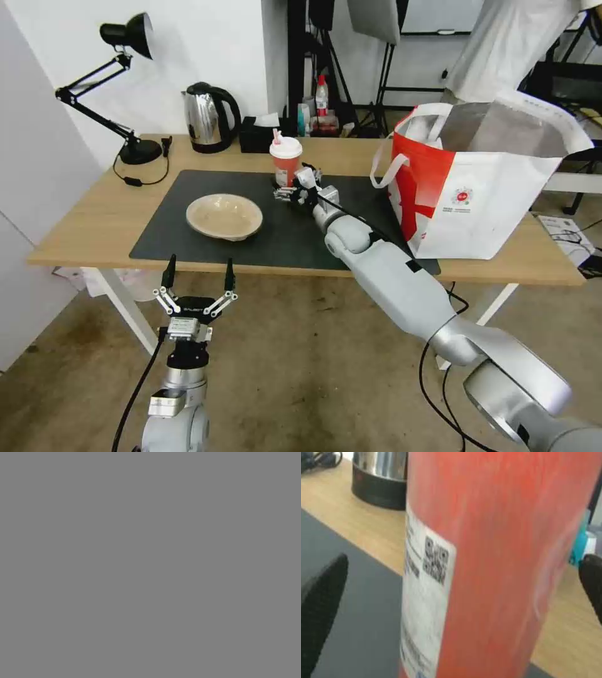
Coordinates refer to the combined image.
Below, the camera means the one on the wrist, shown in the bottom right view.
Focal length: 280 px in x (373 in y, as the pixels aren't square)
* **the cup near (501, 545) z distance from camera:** 9.2 centimetres
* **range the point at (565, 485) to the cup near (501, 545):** 2.4 centimetres
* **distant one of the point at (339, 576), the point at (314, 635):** the point at (339, 576)
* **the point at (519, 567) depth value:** 9.6 centimetres
